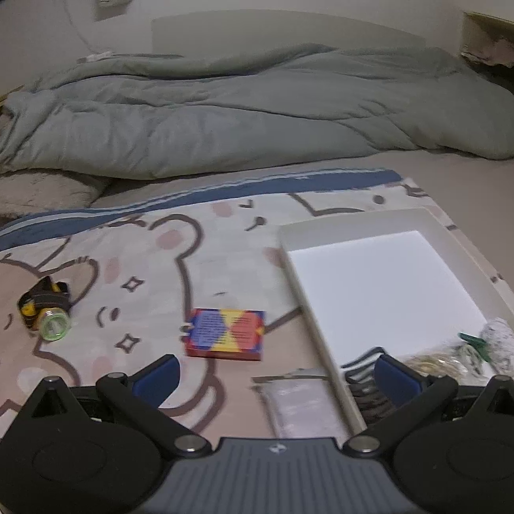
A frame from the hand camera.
What is the true length of the colourful box at pixel (219, 332), not its size in pixels? No need to be exact.
90 mm
farther from camera: the grey duvet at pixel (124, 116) or the white shallow box at pixel (388, 279)?
the grey duvet
